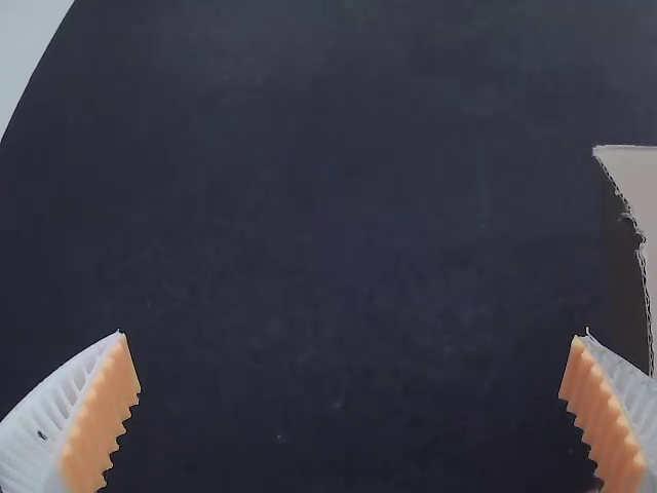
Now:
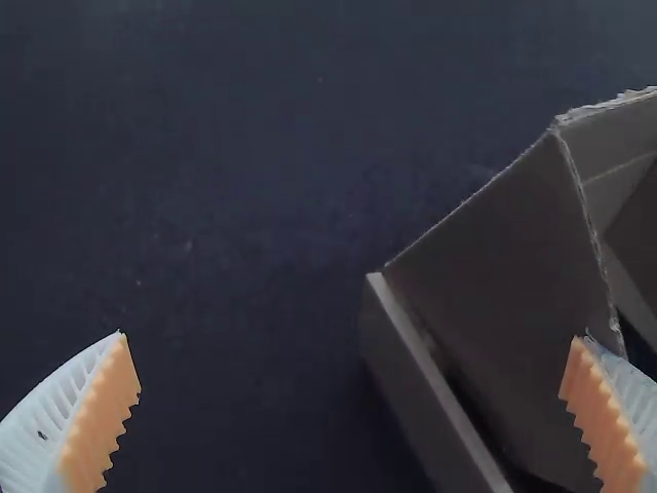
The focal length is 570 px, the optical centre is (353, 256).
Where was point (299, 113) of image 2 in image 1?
[460, 265]
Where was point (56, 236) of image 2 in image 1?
[179, 357]
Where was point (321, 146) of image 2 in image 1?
[483, 308]
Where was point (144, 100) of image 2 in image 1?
[287, 212]
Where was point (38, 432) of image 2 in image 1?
on the gripper
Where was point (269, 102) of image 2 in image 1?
[429, 245]
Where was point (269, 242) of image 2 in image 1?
[425, 412]
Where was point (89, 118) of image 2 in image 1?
[221, 219]
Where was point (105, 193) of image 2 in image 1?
[241, 319]
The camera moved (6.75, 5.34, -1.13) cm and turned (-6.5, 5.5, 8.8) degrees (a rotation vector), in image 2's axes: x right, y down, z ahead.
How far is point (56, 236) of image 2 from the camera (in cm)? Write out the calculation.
Same point in image 1: (179, 357)
Lens distortion: too large to triangulate
Depth ~ 31.7 cm
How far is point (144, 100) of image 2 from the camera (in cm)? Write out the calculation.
Same point in image 1: (287, 212)
Lens distortion: too large to triangulate
Depth ~ 38.0 cm
